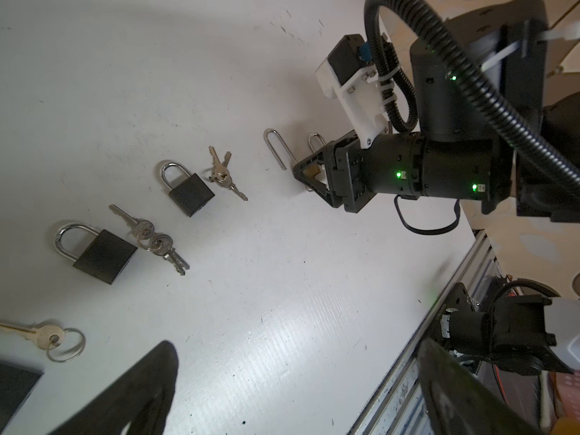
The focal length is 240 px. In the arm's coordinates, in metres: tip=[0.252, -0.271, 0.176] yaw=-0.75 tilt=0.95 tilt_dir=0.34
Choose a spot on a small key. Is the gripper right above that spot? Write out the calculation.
Small key: at (44, 334)
Spot straight below the gripper: (199, 331)
Gap right in the image ≈ -0.104 m
Gap up in the image ≈ 0.003 m
Image right, in the arm's axes = (cos(yaw), sin(yaw)) = (cos(-0.75), sin(-0.75)) = (0.732, -0.682)
Image up, in the arm's axes = (-sin(yaw), cos(yaw)) = (0.682, 0.732)
Move = gap right * image right + gap up * image up = -0.104 * (0.732, -0.682) + 0.003 * (0.682, 0.732) = (-0.074, 0.073) m
Target = tip + move = (0.252, -0.271) + (-0.074, 0.073) = (0.178, -0.198) m
Distance to move = sqrt((-0.074)^2 + 0.073^2) = 0.104 m
Lined up (within 0.02 m)? 0.104 >= 0.02, so no
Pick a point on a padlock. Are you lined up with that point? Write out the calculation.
Padlock: at (105, 257)
Spot straight below the gripper: (199, 331)
Gap right in the image ≈ -0.079 m
Gap up in the image ≈ 0.053 m
Image right, in the arm's axes = (cos(yaw), sin(yaw)) = (cos(-0.75), sin(-0.75)) = (0.732, -0.682)
Image up, in the arm's axes = (-sin(yaw), cos(yaw)) = (0.682, 0.732)
Move = gap right * image right + gap up * image up = -0.079 * (0.732, -0.682) + 0.053 * (0.682, 0.732) = (-0.022, 0.093) m
Target = tip + move = (0.252, -0.271) + (-0.022, 0.093) = (0.230, -0.178) m
Distance to move = sqrt((-0.022)^2 + 0.093^2) = 0.096 m
Lined up (within 0.02 m)? 0.096 >= 0.02, so no
